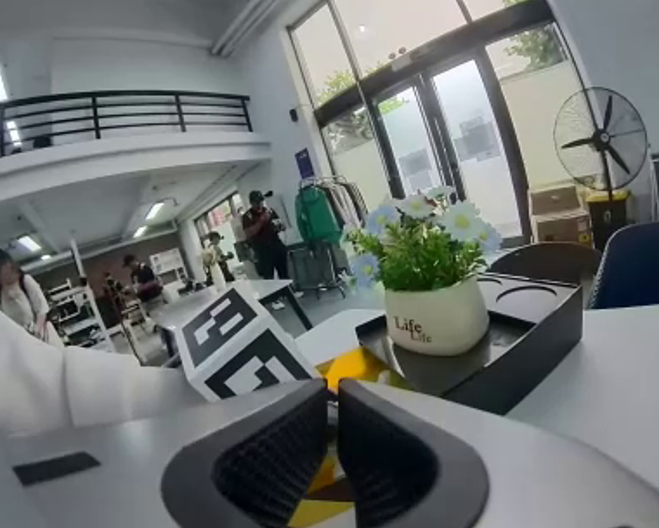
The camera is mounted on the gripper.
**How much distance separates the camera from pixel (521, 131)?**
2.32 m

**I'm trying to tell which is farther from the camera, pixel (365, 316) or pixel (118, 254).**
pixel (118, 254)

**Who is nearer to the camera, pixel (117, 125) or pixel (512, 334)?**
pixel (512, 334)

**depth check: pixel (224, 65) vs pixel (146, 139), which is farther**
pixel (224, 65)

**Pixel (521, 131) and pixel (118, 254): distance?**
8.03 m

